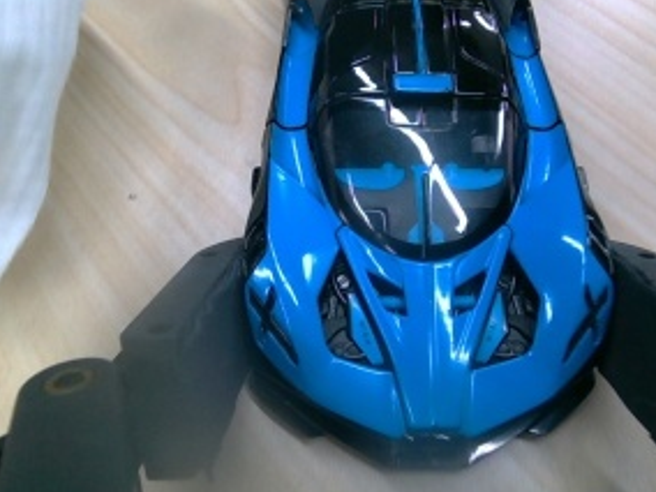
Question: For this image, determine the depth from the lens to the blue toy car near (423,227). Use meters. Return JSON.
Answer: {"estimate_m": 0.081}

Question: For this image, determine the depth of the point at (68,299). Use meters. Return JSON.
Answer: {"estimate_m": 0.115}

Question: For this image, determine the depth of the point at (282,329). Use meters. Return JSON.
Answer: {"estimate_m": 0.077}

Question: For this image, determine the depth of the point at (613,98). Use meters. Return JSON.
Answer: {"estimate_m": 0.136}

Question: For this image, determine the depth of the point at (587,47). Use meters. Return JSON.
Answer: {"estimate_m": 0.147}

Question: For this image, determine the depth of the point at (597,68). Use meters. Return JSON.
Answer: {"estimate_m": 0.142}

